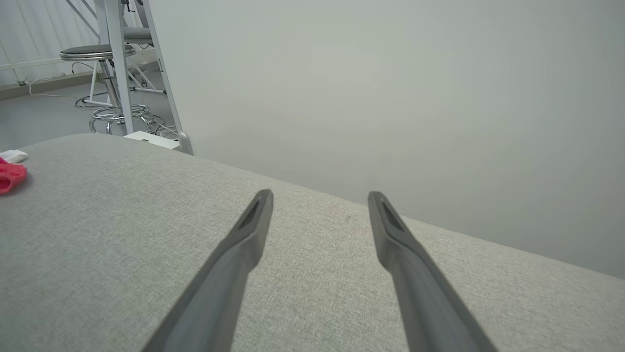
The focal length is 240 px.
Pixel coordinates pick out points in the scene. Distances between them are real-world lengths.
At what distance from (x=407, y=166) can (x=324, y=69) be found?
0.235 meters

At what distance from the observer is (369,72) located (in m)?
0.398

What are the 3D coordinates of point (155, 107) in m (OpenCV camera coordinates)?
(-1.144, -0.496, 1.713)

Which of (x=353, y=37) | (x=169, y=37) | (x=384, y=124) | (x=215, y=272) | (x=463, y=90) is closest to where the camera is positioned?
(x=215, y=272)

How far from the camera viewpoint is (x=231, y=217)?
0.255 metres

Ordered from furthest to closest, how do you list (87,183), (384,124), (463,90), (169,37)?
(169,37) > (384,124) > (463,90) > (87,183)

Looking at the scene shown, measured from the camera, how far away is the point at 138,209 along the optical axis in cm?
25.7

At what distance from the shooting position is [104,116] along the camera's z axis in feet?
4.304

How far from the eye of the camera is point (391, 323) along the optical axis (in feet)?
0.553

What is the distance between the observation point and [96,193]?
27.9 cm

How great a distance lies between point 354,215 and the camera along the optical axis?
0.922ft

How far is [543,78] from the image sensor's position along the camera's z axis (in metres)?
0.298

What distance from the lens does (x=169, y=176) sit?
322mm

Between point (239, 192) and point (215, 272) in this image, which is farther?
point (239, 192)

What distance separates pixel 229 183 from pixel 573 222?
20.60 inches

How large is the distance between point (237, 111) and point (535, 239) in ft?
2.142

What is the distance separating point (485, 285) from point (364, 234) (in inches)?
4.42

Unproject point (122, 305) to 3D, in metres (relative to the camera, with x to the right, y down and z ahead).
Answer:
(-0.138, 0.094, 0.167)

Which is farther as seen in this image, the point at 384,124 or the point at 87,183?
the point at 384,124

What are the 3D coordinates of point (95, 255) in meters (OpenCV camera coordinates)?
(-0.191, 0.071, 0.203)

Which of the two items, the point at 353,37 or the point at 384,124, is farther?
the point at 384,124

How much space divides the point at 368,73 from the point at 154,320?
16.33 inches

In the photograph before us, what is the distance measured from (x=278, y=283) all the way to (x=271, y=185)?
0.532 feet
